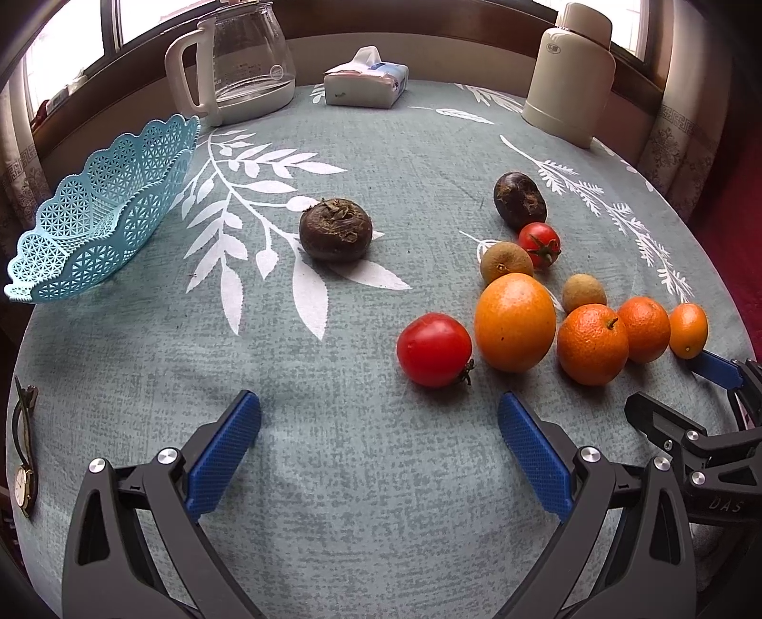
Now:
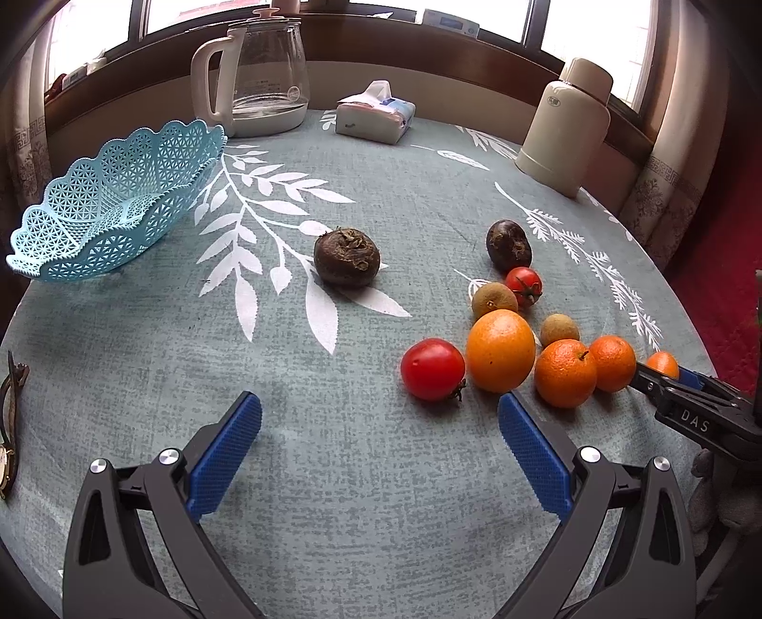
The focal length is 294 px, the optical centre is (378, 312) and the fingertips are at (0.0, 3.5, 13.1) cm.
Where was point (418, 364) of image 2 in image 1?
[414, 347]
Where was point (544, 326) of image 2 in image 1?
[566, 289]
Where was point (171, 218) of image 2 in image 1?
[151, 217]
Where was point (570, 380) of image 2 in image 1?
[598, 353]
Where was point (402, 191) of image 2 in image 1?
[398, 153]
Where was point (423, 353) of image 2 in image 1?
[421, 332]
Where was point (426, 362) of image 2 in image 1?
[425, 342]
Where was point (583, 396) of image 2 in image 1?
[613, 371]
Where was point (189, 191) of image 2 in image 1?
[164, 187]
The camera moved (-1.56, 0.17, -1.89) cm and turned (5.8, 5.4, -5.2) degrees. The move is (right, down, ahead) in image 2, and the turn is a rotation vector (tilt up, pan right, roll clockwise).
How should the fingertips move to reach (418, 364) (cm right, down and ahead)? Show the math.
Same point in image 1: (414, 347)
Lens distortion: small
Corrected for the turn = (414, 347) rotated by (-5.8, -5.4, 5.2) degrees = (382, 379)
Disparity in x = 382 - 418 = -36 px
Pixels from centre = 382 - 378 = 4 px
Depth = (focal length × move right - pixels from centre × move ahead) / disparity = (294 × (-1.56) - 4 × (-1.89)) / (-36) = (-458.64 - (-7.56)) / (-36) = -451.08 / (-36) = 12.5 cm
Right of the camera = (x - centre x) × depth / focal length = (418 - 378) × 12.5 / 294 = 1.7 cm
Down from the camera = (y - centre y) × depth / focal length = (364 - 312) × 12.5 / 294 = 2.2 cm
Offset = (right, down, depth) - fingertips = (1.7, 2.2, 12.5) - (0.0, 3.5, 13.1) = (1.7, -1.3, -0.6) cm
Between the fingers? maybe
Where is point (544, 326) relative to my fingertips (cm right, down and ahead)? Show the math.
Same point in image 1: (566, 289)
Lens distortion: too large to triangulate
Depth by eye ≈ 16.4 cm
Right of the camera ≈ 10.4 cm
Down from the camera ≈ 0.9 cm
Offset = (right, down, depth) - fingertips = (10.4, 0.9, 16.4) - (0.0, 3.5, 13.1) = (10.4, -2.6, 3.3) cm
Between the fingers? no
